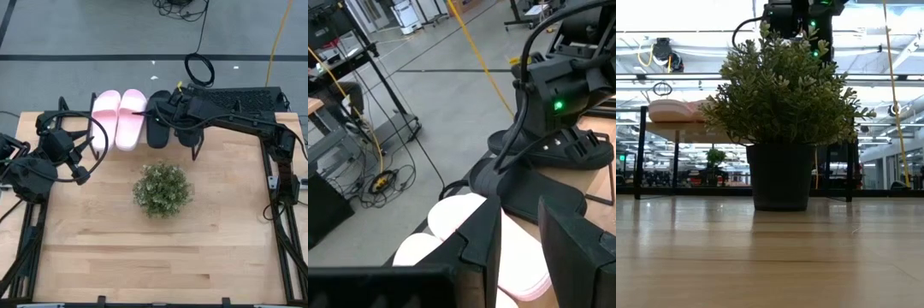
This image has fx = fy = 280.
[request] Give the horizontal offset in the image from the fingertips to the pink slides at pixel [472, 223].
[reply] left: 0.016 metres
